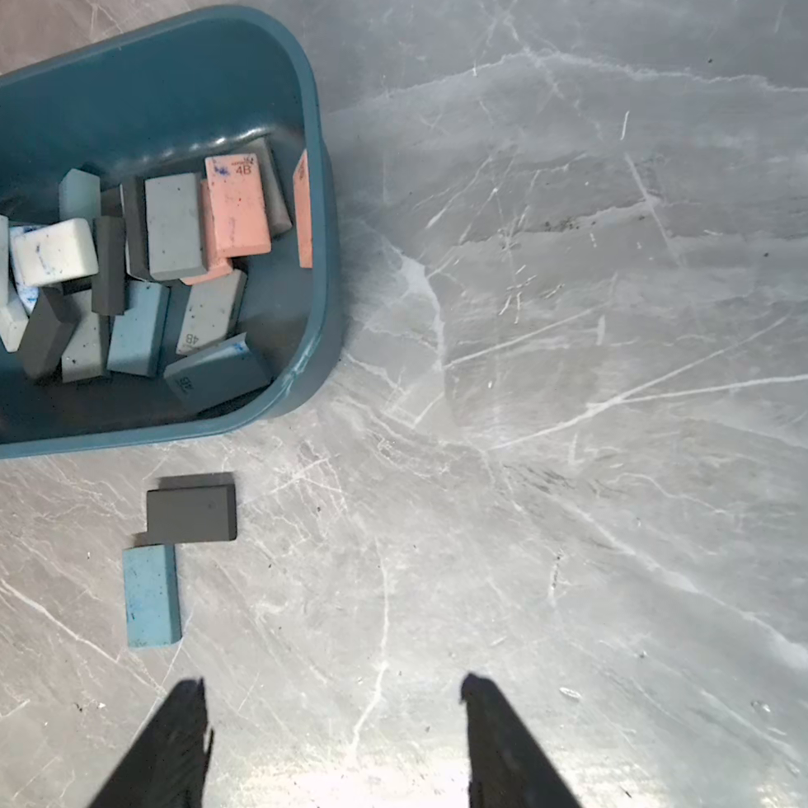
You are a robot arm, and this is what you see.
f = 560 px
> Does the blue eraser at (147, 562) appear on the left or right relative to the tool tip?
left
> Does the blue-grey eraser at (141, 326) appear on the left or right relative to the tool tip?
left
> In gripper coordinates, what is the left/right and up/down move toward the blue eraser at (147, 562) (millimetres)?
94 to the left and 101 down
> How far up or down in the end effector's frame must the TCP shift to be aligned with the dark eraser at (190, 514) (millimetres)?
79 down
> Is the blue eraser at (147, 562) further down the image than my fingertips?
no
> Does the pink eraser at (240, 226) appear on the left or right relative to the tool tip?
left
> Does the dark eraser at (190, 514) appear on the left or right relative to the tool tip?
left
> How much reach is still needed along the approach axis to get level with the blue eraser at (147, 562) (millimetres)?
145
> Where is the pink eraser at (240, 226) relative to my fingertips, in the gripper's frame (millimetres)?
46 to the left, 38 up and 199 forward
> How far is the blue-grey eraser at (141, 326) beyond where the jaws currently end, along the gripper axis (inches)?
8.0
